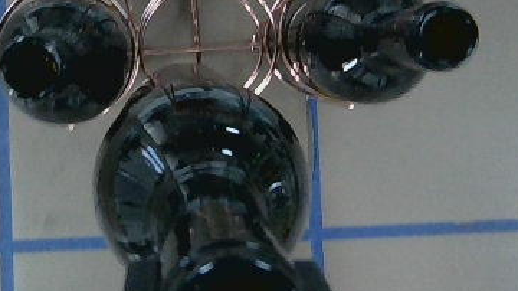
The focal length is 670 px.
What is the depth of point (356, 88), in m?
0.353
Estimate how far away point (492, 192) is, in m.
0.519
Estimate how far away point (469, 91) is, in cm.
52.1
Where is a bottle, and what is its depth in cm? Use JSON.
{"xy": [200, 164], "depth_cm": 19.5}
